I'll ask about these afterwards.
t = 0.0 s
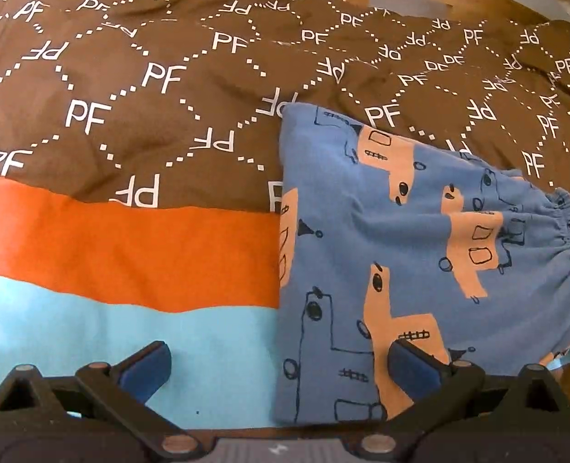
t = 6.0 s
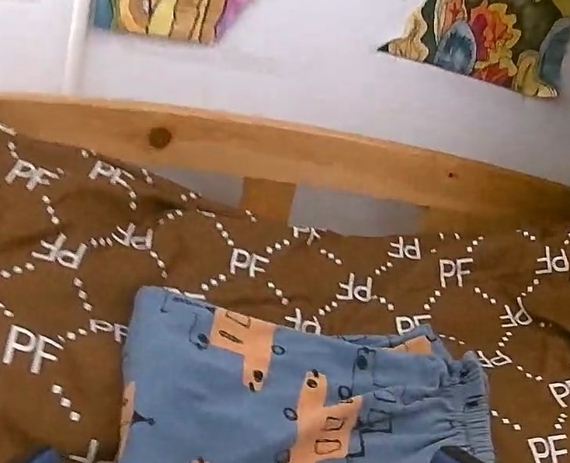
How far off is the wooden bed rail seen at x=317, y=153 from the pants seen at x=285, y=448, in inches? 12.0
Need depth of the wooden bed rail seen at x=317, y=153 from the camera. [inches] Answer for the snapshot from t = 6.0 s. 21.0
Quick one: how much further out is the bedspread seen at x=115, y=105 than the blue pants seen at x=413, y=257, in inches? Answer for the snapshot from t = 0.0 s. 1.4
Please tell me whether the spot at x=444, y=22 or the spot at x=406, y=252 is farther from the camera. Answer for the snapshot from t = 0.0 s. spot at x=444, y=22
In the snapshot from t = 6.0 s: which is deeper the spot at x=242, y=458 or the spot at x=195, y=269 spot at x=195, y=269
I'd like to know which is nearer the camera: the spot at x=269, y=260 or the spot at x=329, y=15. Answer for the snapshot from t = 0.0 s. spot at x=269, y=260
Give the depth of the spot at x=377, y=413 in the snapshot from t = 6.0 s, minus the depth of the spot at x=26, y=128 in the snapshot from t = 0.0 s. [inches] 5.6
